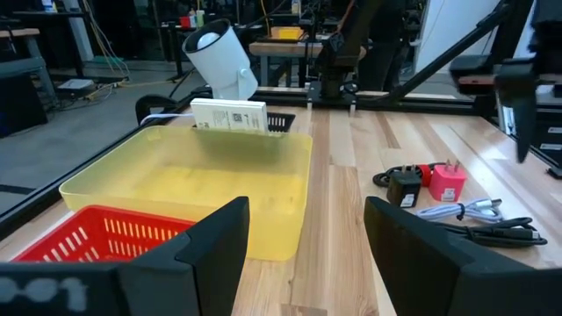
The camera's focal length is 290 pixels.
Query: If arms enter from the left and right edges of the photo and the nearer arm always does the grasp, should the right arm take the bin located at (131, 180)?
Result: no
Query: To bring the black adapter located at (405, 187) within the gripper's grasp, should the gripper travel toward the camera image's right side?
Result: yes
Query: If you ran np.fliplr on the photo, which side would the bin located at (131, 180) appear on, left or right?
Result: right
